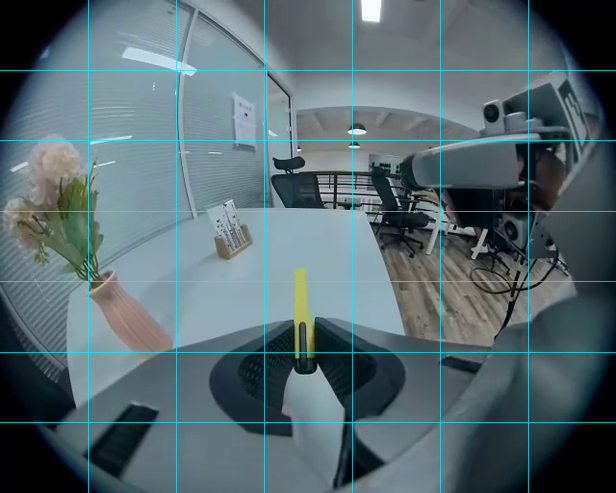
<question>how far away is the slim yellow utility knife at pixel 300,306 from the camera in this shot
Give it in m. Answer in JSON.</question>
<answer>{"answer_m": 0.13}</answer>
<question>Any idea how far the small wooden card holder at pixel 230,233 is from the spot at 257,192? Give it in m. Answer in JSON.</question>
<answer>{"answer_m": 1.29}</answer>
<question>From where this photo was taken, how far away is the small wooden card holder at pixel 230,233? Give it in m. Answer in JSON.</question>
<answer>{"answer_m": 0.38}</answer>
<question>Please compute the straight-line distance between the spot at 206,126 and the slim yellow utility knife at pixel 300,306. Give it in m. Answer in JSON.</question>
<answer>{"answer_m": 1.28}</answer>
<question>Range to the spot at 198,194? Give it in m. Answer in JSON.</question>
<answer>{"answer_m": 0.82}</answer>
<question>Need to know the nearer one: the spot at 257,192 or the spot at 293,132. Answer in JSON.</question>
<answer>{"answer": "spot at 257,192"}</answer>
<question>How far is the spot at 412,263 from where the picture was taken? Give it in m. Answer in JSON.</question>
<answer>{"answer_m": 1.52}</answer>
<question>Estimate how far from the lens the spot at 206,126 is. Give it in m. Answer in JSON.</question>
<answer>{"answer_m": 0.72}</answer>
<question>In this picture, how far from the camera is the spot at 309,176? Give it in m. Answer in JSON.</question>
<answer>{"answer_m": 1.41}</answer>
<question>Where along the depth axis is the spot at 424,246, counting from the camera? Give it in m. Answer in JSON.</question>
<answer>{"answer_m": 1.86}</answer>
